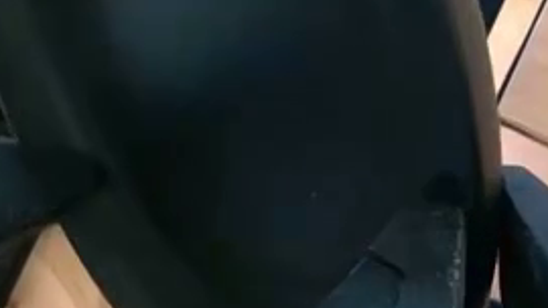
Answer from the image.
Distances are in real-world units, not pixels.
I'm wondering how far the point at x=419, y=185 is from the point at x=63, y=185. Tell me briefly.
14 centimeters
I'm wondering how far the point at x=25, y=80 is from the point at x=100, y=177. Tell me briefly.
4 centimeters
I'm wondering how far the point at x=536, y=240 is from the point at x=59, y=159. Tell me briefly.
19 centimeters
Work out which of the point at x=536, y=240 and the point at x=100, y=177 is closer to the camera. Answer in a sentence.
The point at x=536, y=240 is closest.
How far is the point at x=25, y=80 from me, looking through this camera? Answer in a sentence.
The depth is 23 centimeters.
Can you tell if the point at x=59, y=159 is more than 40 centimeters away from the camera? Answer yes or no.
No
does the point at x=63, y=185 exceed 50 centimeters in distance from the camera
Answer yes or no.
No
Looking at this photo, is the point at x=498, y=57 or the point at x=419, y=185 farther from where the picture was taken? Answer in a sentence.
It would be the point at x=498, y=57.
